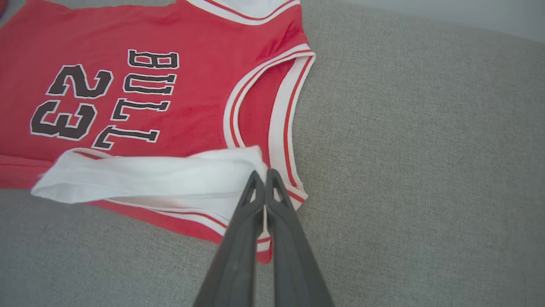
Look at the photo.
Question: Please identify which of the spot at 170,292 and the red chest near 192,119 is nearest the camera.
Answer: The spot at 170,292.

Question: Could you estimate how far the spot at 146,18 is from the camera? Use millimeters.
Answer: 253 millimeters.

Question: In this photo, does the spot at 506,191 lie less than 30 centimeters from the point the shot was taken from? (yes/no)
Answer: Yes.

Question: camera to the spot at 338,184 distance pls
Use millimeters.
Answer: 177 millimeters.

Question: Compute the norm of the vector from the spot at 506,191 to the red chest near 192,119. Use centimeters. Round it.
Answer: 29 centimeters.

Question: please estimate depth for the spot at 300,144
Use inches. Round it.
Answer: 7 inches.

